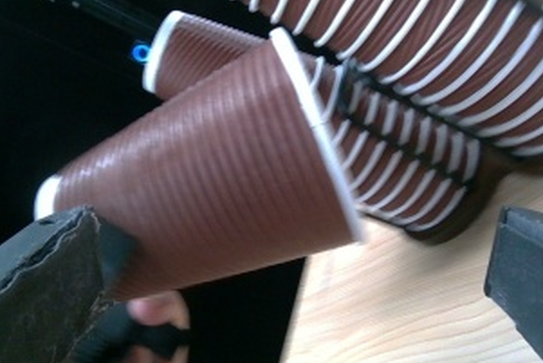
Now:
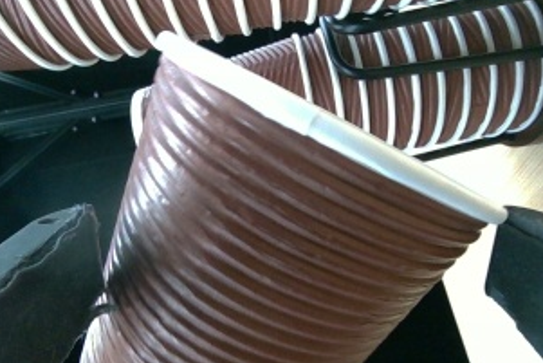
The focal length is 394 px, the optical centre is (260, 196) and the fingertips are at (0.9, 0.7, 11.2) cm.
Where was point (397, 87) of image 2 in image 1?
[365, 143]
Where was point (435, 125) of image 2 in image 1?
[372, 186]
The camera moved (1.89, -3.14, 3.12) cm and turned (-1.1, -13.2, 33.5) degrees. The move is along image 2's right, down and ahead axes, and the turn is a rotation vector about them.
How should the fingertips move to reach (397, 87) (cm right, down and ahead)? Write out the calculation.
Match in image 1: (365, 143)
Lens distortion: small
Without the rotation = (365, 143) rotated by (1.1, 13.2, -33.5) degrees = (410, 50)
Shift in y = 50 − 87 = -37 px
Pixels from centre = 50 − 196 = -146 px
Depth = (focal length × move down − pixels from centre × move ahead) ÷ shift = (394 × (-3.14) − (-146) × 3.12) ÷ (-37) = (-1237.16 − (-455.52)) ÷ (-37) = -781.64 ÷ (-37) = 21.1 cm
Right of the camera = (x − centre x) × depth ÷ focal length = (397 − 260) × 21.1 ÷ 394 = 7.3 cm
Down from the camera = (y − centre y) × depth ÷ focal length = (87 − 196) × 21.1 ÷ 394 = -5.8 cm
Offset = (right, down, depth) − fingertips = (7.3, -5.8, 21.1) − (0.9, 0.7, 11.2) = (6.4, -6.5, 9.9) cm
Is that point where the fingertips would close? no
